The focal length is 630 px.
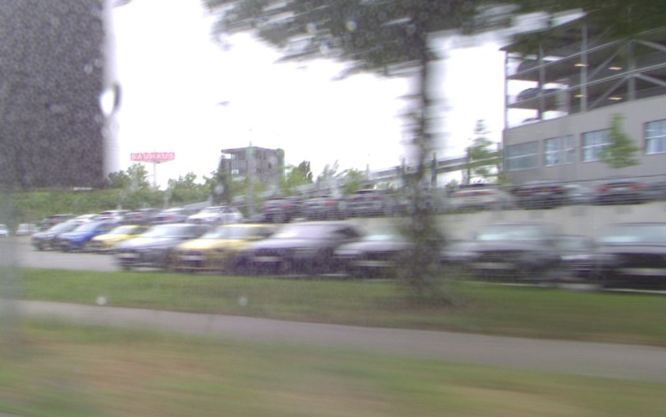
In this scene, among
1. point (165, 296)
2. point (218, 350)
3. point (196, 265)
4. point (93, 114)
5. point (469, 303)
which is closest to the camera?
point (218, 350)

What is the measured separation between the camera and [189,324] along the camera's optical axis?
9.48 m

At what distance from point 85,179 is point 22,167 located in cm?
83

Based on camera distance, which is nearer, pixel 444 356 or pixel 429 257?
pixel 444 356

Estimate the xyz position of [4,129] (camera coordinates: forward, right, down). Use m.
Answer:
(6.82, -3.77, -0.89)

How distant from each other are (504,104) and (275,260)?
7315 cm

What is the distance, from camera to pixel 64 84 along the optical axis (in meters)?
7.43

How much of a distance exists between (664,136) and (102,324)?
67758mm

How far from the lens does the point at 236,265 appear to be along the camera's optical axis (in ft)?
54.3

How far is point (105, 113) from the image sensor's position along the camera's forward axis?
7.87 metres

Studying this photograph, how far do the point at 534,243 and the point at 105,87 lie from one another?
29.3 ft

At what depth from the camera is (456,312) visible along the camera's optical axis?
973 cm

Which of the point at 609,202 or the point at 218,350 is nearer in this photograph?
the point at 218,350

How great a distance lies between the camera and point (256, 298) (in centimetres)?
1182

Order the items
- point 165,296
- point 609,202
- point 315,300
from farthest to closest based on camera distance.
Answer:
point 609,202 → point 165,296 → point 315,300

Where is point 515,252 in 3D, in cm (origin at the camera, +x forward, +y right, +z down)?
(1301, 343, 84)

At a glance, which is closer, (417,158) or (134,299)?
(417,158)

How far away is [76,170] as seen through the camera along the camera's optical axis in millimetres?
7532

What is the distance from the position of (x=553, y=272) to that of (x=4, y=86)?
36.3 ft

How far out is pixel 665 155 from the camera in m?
66.1

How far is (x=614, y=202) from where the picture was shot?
27551mm

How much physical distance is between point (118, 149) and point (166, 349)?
2603 millimetres

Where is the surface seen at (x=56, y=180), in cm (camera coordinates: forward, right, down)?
(732, -337, -35)
